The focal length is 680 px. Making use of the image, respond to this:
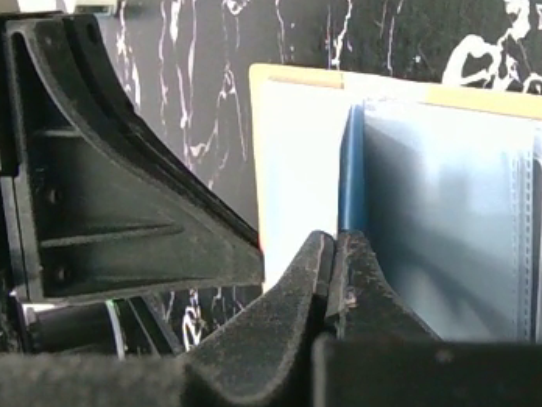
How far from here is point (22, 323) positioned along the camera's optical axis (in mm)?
477

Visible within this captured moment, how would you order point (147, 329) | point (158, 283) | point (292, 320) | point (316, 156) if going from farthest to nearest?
point (147, 329) → point (158, 283) → point (316, 156) → point (292, 320)

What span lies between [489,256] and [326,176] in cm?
7.4

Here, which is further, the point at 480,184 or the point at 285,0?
the point at 285,0

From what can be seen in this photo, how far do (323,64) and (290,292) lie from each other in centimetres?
12.0

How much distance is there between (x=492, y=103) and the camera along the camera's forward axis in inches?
5.59

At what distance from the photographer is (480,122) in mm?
140

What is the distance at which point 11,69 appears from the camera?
0.227 metres

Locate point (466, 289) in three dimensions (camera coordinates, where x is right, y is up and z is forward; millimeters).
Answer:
(44, -19, 150)

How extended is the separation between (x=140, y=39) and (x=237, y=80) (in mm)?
143

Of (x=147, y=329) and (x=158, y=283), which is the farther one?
(x=147, y=329)

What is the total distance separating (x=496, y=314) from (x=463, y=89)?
0.169 ft

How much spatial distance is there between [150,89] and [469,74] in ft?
0.883

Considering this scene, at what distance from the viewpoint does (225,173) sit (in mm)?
302

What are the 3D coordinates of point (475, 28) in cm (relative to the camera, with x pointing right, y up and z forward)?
(4.6, 3.9, 14.6)

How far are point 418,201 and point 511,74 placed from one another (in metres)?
0.039

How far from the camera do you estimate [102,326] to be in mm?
495

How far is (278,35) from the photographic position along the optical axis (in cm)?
23.7

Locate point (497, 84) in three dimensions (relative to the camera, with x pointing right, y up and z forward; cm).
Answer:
(5.0, 2.6, 14.3)

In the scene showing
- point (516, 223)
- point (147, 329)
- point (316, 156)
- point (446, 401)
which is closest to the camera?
point (446, 401)

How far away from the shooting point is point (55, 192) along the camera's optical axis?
0.247 meters

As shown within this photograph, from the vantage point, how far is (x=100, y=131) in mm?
235

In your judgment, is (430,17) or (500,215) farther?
(430,17)
